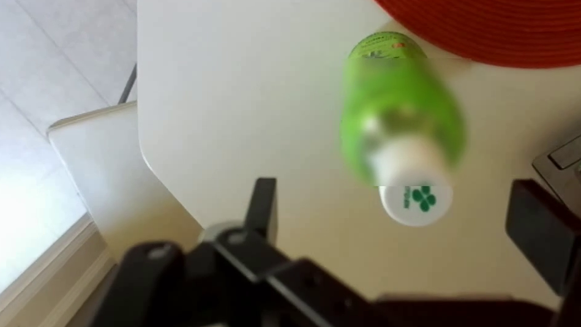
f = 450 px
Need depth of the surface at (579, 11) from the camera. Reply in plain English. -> From the lens, the surface at (579, 11) is about 0.321 m away.
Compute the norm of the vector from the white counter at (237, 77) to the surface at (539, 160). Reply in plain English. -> Measured in 3D, the distance from the white counter at (237, 77) to the surface at (539, 160) is 0.263 m.
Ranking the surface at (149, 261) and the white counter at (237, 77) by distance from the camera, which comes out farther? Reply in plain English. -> Depth comparison of the surface at (149, 261) and the white counter at (237, 77): the farther is the white counter at (237, 77).
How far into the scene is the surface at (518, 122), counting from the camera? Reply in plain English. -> The surface at (518, 122) lies at roughly 0.369 m from the camera.
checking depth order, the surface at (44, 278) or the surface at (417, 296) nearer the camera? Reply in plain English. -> Of the surface at (44, 278) and the surface at (417, 296), the camera is closer to the surface at (417, 296).
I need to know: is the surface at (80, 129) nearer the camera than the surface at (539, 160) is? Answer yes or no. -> No
